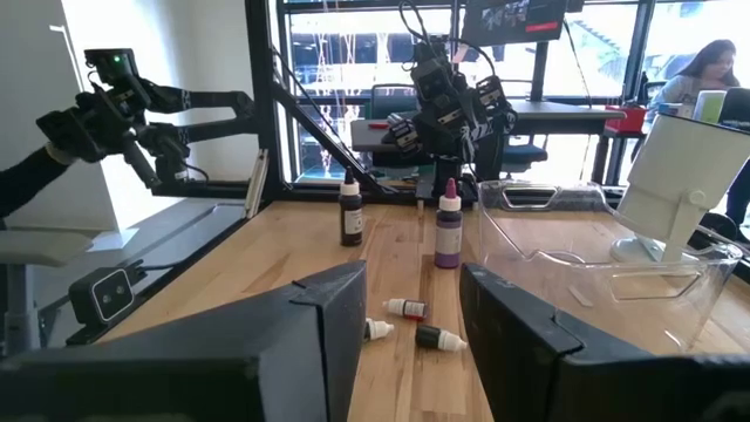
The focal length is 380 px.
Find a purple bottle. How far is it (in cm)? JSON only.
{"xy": [449, 212], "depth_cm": 49.7}
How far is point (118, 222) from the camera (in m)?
2.94
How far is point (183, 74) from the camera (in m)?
3.31
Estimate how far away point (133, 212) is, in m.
3.04
